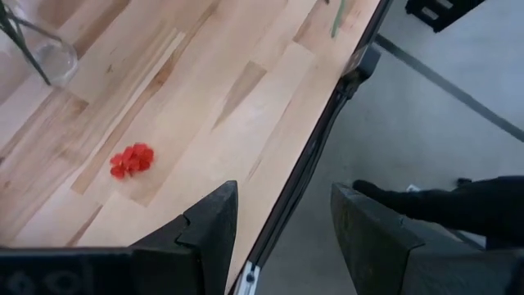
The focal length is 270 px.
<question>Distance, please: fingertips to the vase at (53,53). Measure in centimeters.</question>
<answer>Approximately 38 cm.</answer>
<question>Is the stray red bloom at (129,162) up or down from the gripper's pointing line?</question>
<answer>Move the gripper down.</answer>
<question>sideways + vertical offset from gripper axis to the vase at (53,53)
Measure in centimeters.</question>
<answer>The gripper should go 28 cm to the left and 6 cm up.</answer>
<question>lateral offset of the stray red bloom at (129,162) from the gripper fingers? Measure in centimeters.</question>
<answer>Approximately 17 cm to the left.</answer>
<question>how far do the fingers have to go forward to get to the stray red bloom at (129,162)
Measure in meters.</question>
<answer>Around 0.20 m forward.</answer>
